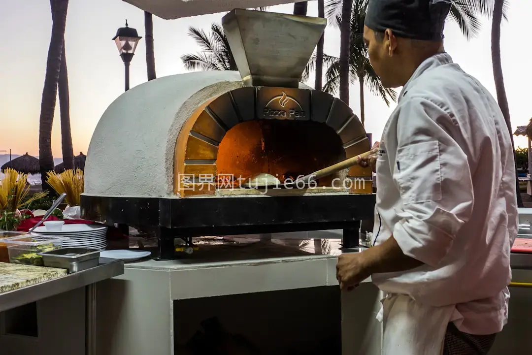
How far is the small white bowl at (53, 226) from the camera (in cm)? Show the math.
Edges: (43, 224), (64, 223)
Real span ~ 11.0 cm
Span in pixels = sqrt((64 - 43)**2 + (224 - 223)**2) = 21 px
Focal length ~ 440 px
Distance from the camera = focal length * real span / span in pixels = 440 * 11.0 / 21 = 230.5 cm
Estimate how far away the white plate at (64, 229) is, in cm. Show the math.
Edges: (33, 231), (105, 227)
Real span ~ 40.2 cm
Span in pixels = sqrt((105 - 33)**2 + (231 - 227)**2) = 72 px
Distance from the camera = focal length * real span / span in pixels = 440 * 40.2 / 72 = 245.7 cm
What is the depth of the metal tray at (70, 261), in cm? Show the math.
Edges: (42, 259), (100, 257)
Real span ~ 23.8 cm
Span in pixels = sqrt((100 - 42)**2 + (259 - 257)**2) = 58 px
Distance from the camera = focal length * real span / span in pixels = 440 * 23.8 / 58 = 180.6 cm
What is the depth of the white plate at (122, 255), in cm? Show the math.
Edges: (99, 255), (150, 255)
Real span ~ 25.8 cm
Span in pixels = 150 - 99 = 51 px
Distance from the camera = focal length * real span / span in pixels = 440 * 25.8 / 51 = 222.6 cm
